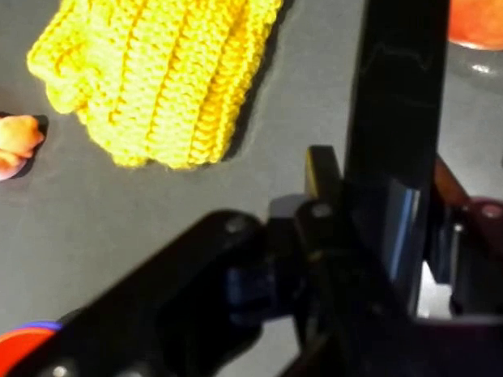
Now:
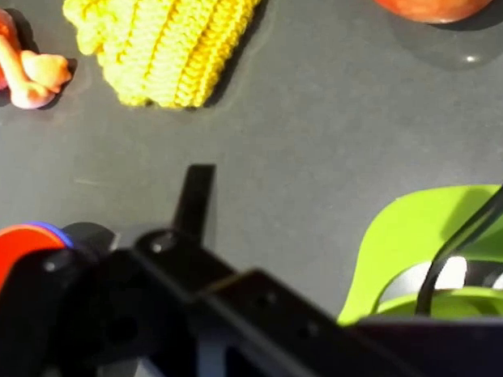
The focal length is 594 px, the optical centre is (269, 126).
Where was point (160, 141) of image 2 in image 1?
[171, 204]
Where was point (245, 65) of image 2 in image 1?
[258, 107]
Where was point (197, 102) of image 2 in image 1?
[214, 158]
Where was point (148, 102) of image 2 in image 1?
[149, 161]
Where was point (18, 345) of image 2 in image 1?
on the gripper
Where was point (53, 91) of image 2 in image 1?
[25, 156]
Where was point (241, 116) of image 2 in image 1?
[268, 168]
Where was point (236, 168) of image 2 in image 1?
hidden
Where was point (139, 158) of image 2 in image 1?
[148, 226]
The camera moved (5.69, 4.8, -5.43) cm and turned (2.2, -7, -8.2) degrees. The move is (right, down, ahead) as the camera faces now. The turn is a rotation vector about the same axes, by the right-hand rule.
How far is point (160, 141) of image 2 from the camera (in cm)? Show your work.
In image 1: (171, 204)
Lens distortion: small
Without the rotation = (171, 204) rotated by (-2.2, 7, 8.2) degrees = (232, 217)
Disparity in y = 217 − 141 = 76 px
Pixels from centre = 217 − 126 = 91 px
Depth = (focal length × move down − pixels from centre × move ahead) ÷ disparity = (594 × 4.8 − 91 × (-5.43)) ÷ 76 = (2851.2 − (-494.13)) ÷ 76 = 3345.33 ÷ 76 = 44.0 cm
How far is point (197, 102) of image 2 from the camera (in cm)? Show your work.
In image 1: (214, 158)
Lens distortion: small
Without the rotation = (214, 158) rotated by (-2.2, 7, 8.2) degrees = (281, 178)
Disparity in x = 281 − 197 = 84 px
Pixels from centre = 281 − 269 = 12 px
Depth = (focal length × move right − pixels from centre × move ahead) ÷ disparity = (594 × 5.69 − 12 × (-5.43)) ÷ 84 = (3379.86 − (-65.16)) ÷ 84 = 3445.02 ÷ 84 = 41.0 cm
